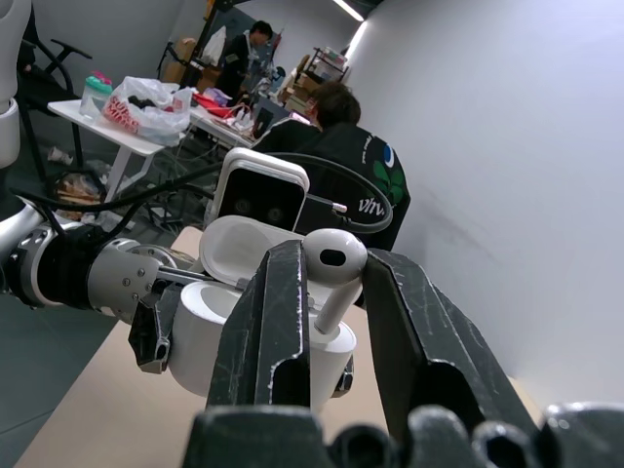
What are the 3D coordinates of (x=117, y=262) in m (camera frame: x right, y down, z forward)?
(-0.136, 0.022, 0.275)

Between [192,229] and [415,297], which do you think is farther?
[192,229]

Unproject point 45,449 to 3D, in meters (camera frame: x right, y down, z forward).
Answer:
(-0.177, 0.146, 0.257)

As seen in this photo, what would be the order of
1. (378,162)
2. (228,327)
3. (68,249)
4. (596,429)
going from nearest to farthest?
(596,429), (228,327), (68,249), (378,162)

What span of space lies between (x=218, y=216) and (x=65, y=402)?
8.45 inches

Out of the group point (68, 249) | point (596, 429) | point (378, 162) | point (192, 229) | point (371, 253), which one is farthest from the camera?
point (378, 162)

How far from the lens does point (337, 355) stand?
13.4cm

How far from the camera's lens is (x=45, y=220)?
287mm

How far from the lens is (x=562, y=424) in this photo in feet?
0.152

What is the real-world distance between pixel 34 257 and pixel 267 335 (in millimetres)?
276

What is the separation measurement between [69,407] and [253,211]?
0.751ft

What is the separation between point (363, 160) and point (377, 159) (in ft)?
0.196

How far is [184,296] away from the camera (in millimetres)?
152

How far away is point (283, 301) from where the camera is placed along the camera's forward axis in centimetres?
6.9

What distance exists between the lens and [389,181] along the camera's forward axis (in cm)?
121.5

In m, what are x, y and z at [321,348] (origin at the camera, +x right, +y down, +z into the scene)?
(0.005, 0.040, 0.132)

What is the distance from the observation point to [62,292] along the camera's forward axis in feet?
0.909

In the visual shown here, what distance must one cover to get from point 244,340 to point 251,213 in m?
0.143

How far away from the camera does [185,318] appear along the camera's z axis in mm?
144

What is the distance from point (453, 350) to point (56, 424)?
0.318 metres

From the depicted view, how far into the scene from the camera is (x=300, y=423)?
0.148ft

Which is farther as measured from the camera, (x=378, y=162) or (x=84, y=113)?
(x=84, y=113)

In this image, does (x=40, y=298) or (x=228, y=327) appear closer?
(x=228, y=327)
